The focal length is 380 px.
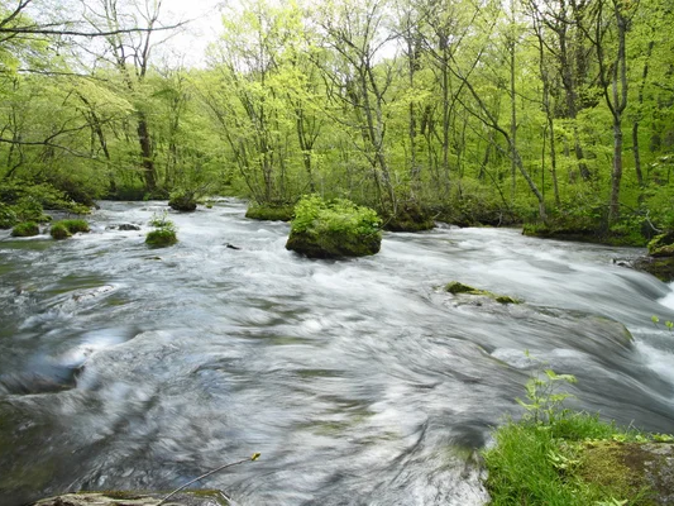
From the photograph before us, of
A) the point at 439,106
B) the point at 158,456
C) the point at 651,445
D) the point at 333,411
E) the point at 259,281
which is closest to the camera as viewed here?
the point at 651,445

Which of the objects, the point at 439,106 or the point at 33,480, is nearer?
the point at 33,480

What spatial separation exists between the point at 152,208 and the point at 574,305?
18440mm

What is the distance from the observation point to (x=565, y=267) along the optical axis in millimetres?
9060

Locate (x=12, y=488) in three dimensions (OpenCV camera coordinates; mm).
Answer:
(-1801, 1307, 2127)

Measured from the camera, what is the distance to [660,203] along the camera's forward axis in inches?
389

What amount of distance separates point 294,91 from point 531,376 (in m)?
13.5

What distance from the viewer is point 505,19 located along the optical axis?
13888mm

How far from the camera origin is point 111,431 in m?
2.75

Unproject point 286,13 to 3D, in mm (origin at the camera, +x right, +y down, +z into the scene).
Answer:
(-1833, -8704, 13820)

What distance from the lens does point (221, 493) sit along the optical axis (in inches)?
82.3

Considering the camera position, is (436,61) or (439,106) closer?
(436,61)

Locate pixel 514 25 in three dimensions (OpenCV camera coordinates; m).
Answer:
(6.03, -7.73, 12.86)

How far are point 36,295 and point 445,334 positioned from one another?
19.6 feet

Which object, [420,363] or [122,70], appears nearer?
[420,363]

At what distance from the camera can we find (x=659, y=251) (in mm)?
8391

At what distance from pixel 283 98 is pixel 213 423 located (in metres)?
15.8

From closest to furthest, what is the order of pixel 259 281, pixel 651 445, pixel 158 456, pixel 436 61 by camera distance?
1. pixel 651 445
2. pixel 158 456
3. pixel 259 281
4. pixel 436 61

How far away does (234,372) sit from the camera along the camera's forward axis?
3707 millimetres

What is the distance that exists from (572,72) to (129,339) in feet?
60.8

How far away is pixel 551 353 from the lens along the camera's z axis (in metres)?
4.38

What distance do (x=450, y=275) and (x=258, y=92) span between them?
1053 cm

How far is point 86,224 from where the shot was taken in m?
11.6
